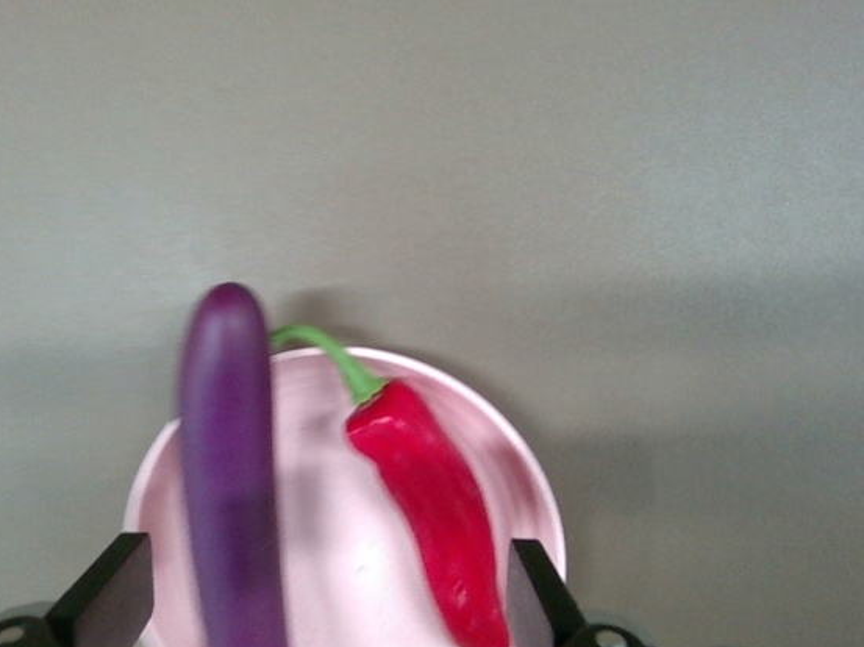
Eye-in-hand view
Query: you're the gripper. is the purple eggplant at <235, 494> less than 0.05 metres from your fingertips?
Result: no
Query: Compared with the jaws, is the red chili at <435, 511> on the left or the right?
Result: right
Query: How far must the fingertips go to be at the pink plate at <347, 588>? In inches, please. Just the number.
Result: 5.5
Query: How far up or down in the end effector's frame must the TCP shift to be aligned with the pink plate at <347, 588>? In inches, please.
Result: 2.6 down
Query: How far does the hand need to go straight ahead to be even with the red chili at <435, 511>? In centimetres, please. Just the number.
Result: 8.2
